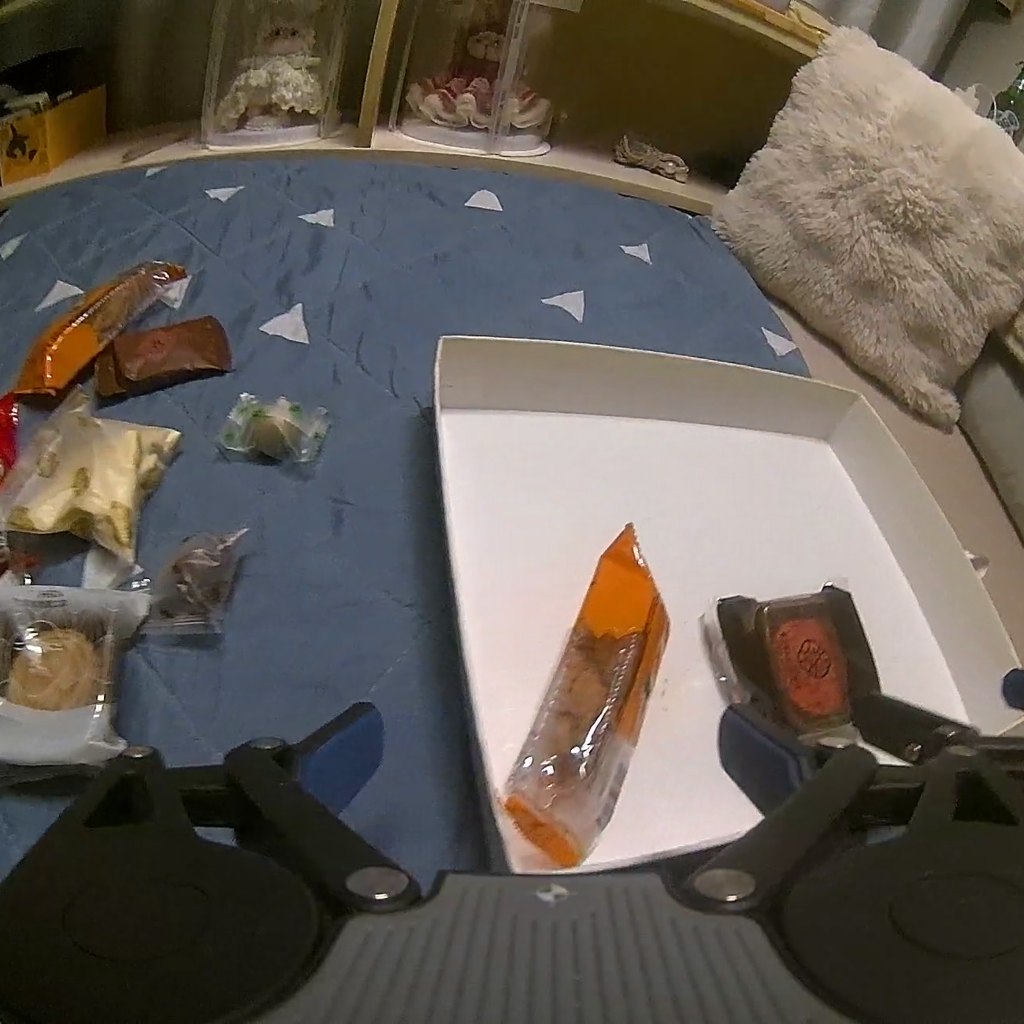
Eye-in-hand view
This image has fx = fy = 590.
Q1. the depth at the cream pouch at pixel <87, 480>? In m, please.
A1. It's 0.210 m away.

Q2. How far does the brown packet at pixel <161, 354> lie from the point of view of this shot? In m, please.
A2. Approximately 0.277 m.

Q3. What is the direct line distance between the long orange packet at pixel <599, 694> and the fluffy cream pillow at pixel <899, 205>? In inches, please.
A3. Straight line: 22.0 in.

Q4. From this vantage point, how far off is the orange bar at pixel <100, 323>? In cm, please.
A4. About 25.7 cm.

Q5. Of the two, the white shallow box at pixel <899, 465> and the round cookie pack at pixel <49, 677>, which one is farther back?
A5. It would be the white shallow box.

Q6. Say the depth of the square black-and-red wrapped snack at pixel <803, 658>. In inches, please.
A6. The camera is 10.1 in from the square black-and-red wrapped snack at pixel <803, 658>.

